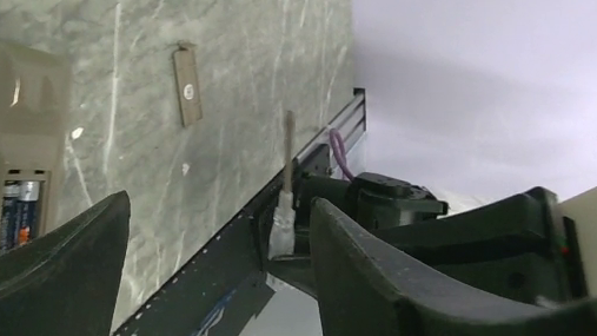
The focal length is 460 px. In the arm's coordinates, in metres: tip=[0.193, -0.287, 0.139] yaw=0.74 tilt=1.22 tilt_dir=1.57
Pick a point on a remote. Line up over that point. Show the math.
Remote: at (4, 125)
Going straight down, the gripper lands at: (11, 177)
Offset right in the image: about -0.003 m
Offset up in the image: about 0.022 m
Image right, in the arm's axes = (cos(yaw), sin(yaw)) = (cos(0.74), sin(0.74)) = (0.738, 0.674)
Image up, in the arm's axes = (-sin(yaw), cos(yaw)) = (-0.674, 0.738)
Move = offset right * image right + offset up * image up = -0.003 * (0.738, 0.674) + 0.022 * (-0.674, 0.738) = (-0.017, 0.014) m
Goal = tip + move = (0.193, -0.287) + (-0.017, 0.014) = (0.176, -0.273) m
Length of the move = sqrt((-0.017)^2 + 0.014^2) = 0.022 m
Lined up before moving (within 0.02 m)? 0.022 >= 0.02, so no
